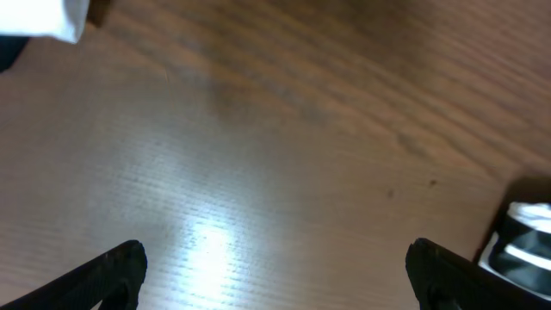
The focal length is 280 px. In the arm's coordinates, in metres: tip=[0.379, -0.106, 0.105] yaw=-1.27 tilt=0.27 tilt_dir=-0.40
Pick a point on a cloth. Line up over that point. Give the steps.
Cloth: pixel (515, 257)
Spot straight below the gripper: (249, 162)
Error right in the image ≈ 0.221 m
Error up in the image ≈ -0.084 m
Image right, in the arm's axes = (cos(yaw), sin(yaw)) = (cos(-1.27), sin(-1.27)) = (0.296, -0.955)
Image up, in the arm's axes = (-sin(yaw), cos(yaw)) = (0.955, 0.296)
Move = error right × image right + error up × image up = 0.221 × (0.296, -0.955) + (-0.084) × (0.955, 0.296) = (-0.015, -0.236) m
Target = tip + move = (0.379, -0.106) + (-0.015, -0.236) = (0.364, -0.342) m
Distance to move = √((-0.015)² + (-0.236)²) = 0.236 m
Lined up to begin with (within 0.02 m)? 0.236 ≥ 0.02, so no
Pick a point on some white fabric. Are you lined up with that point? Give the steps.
White fabric: pixel (31, 17)
Spot straight below the gripper: (249, 162)
Error right in the image ≈ -0.106 m
Error up in the image ≈ 0.085 m
Image right, in the arm's axes = (cos(yaw), sin(yaw)) = (cos(-1.27), sin(-1.27)) = (0.296, -0.955)
Image up, in the arm's axes = (-sin(yaw), cos(yaw)) = (0.955, 0.296)
Move = error right × image right + error up × image up = -0.106 × (0.296, -0.955) + 0.085 × (0.955, 0.296) = (0.050, 0.126) m
Target = tip + move = (0.379, -0.106) + (0.050, 0.126) = (0.429, 0.020) m
Distance to move = √(0.050² + 0.126²) = 0.136 m
Lined up (within 0.02 m)? 0.136 ≥ 0.02, so no
